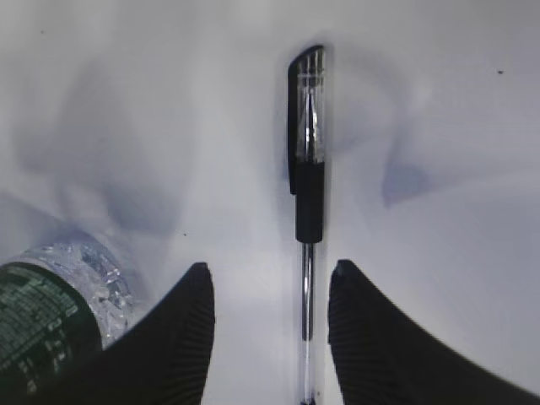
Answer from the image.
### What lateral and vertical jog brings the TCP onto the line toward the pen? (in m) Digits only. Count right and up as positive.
[+0.014, +0.051]

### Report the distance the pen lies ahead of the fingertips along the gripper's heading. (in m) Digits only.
0.043

